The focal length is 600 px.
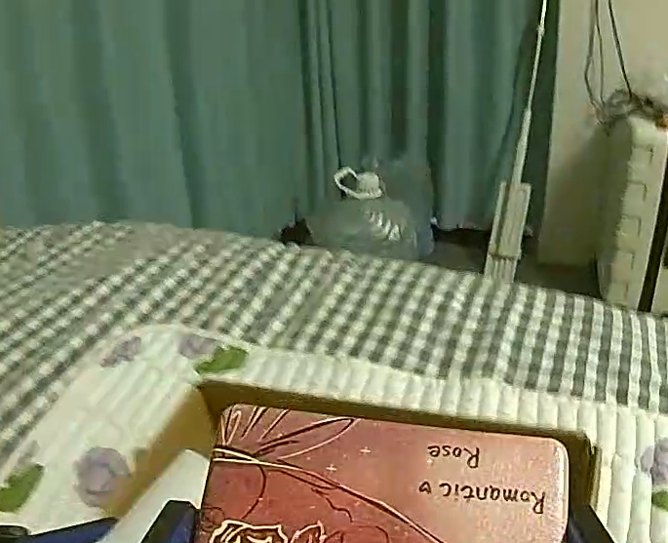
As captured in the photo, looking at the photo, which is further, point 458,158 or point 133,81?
point 458,158

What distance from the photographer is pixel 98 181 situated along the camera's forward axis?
1.39m

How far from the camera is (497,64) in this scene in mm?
2010

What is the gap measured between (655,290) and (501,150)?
2.541ft

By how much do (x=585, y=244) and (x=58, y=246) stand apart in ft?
6.19

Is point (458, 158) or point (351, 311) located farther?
point (458, 158)

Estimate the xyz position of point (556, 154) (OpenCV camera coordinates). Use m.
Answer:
(0.771, -0.429, 1.997)

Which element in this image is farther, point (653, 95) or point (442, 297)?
point (653, 95)

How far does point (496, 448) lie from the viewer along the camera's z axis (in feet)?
0.35

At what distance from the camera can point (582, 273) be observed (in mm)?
2078

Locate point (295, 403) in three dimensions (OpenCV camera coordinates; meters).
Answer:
(-0.020, 0.069, 0.312)

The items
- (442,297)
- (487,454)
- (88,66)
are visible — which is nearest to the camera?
(487,454)

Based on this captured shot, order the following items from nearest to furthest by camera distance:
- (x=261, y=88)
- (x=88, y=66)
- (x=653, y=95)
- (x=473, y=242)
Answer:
(x=88, y=66) → (x=653, y=95) → (x=261, y=88) → (x=473, y=242)

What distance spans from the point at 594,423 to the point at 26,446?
41.9 centimetres

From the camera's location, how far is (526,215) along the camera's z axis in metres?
2.02

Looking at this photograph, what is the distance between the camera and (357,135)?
231.2cm

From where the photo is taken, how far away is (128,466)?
0.40 meters

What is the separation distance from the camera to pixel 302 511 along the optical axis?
0.338 feet

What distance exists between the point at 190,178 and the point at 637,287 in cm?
135.4

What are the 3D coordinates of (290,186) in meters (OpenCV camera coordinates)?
(-0.169, -0.326, 2.291)

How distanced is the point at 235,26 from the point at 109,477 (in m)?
1.68

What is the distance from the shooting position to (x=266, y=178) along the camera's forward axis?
211.0 cm

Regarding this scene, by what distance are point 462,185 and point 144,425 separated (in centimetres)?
195.5
